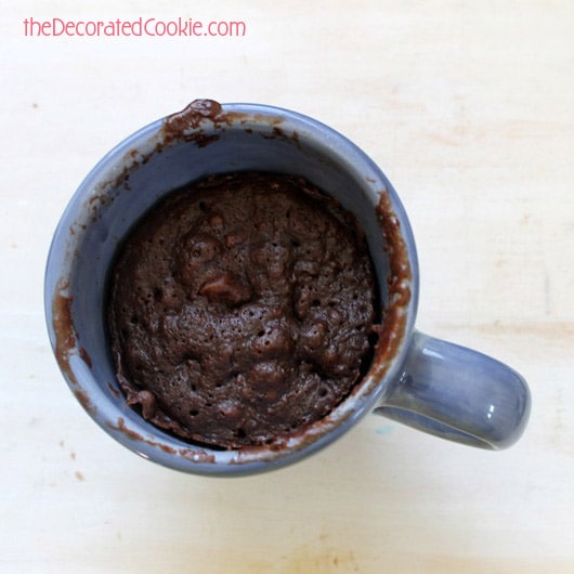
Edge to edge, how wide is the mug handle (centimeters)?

2.2 cm.

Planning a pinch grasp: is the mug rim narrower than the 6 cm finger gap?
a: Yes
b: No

b: No

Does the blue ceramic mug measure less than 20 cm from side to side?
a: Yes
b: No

a: Yes

